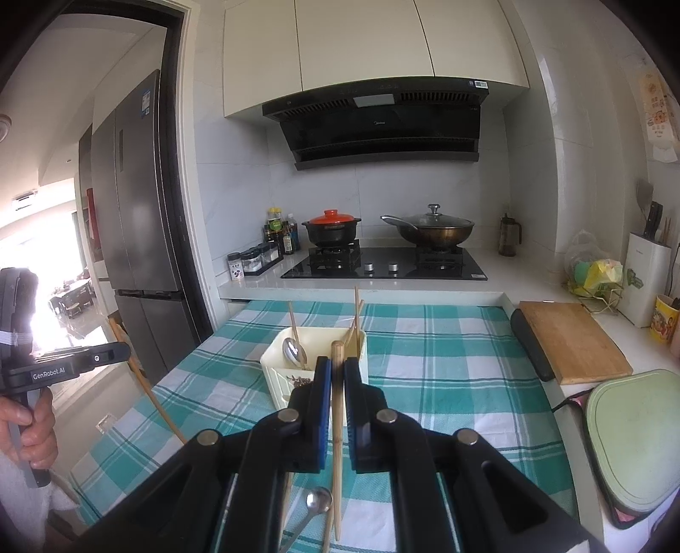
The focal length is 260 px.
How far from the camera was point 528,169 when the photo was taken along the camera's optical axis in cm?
76.7

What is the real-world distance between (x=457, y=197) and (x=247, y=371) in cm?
116.9

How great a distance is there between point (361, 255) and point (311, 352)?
29.75 inches

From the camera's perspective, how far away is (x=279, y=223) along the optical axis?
128.9 centimetres

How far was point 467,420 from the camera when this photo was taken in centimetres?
37.2

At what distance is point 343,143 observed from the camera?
1.05m

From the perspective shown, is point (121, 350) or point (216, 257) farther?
point (216, 257)

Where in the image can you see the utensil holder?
(307, 376)

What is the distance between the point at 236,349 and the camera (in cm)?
66.4

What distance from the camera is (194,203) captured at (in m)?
0.82

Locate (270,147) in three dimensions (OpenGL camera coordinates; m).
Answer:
(-0.364, 0.820, -1.268)

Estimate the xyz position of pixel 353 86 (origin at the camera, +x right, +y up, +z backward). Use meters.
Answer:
(0.064, 0.763, -0.735)

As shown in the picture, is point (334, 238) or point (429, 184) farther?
point (429, 184)

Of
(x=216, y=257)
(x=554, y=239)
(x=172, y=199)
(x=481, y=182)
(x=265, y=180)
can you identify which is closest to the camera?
(x=554, y=239)

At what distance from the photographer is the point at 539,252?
76.6 centimetres

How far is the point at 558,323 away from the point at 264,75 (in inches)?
51.52

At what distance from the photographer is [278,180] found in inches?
52.41

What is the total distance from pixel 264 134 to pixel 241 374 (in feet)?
4.12
